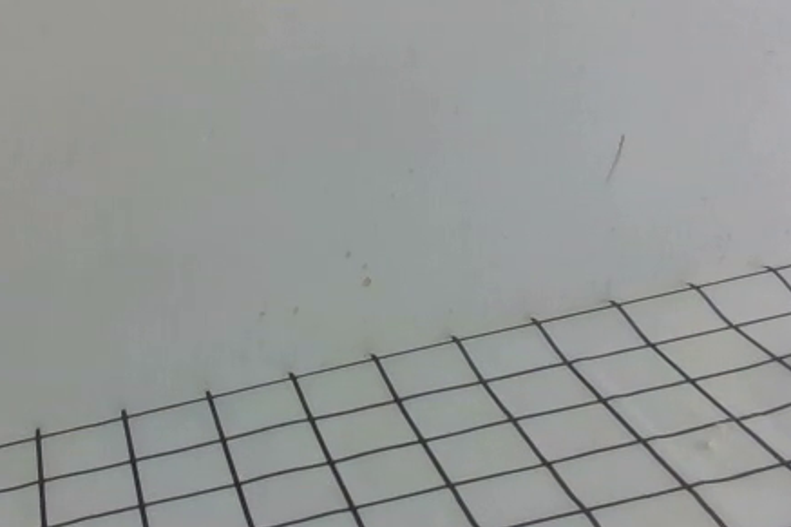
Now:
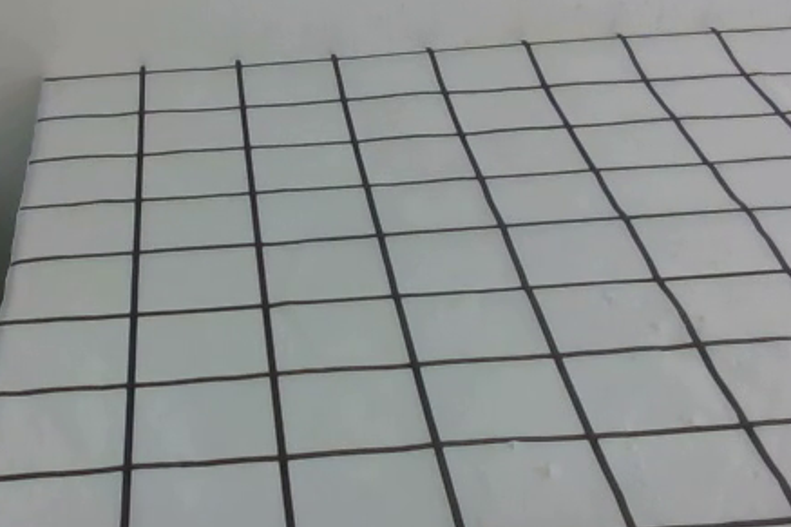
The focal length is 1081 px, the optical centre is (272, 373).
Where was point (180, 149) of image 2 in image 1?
[80, 516]
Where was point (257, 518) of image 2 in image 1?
out of view
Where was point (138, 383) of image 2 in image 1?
out of view
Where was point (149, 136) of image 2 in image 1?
[50, 504]
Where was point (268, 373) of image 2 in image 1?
out of view
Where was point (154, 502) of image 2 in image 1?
out of view
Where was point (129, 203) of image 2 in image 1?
out of view
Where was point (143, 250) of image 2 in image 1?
out of view
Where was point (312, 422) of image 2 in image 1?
out of view
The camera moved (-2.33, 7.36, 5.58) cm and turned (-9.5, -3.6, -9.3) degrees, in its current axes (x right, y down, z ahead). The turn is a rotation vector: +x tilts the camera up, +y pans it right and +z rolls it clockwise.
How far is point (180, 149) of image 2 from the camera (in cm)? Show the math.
Match in image 1: (80, 516)
Lens distortion: small
With the camera's turn undone = (80, 516) rotated by (9.5, 3.6, 9.3) degrees = (144, 309)
Parallax in y = 309 - 149 = 160 px
Pixels from centre = 309 - 373 = -64 px
Depth = (focal length × move down - pixels from centre × move ahead) / parallax = (1081 × 7.36 - (-64) × 5.58) / 160 = (7956.16 - (-357.12)) / 160 = 8313.28 / 160 = 52.0 cm
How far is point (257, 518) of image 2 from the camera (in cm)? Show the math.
Match in image 1: out of view, so can't triangulate
Depth ≈ 33.3 cm
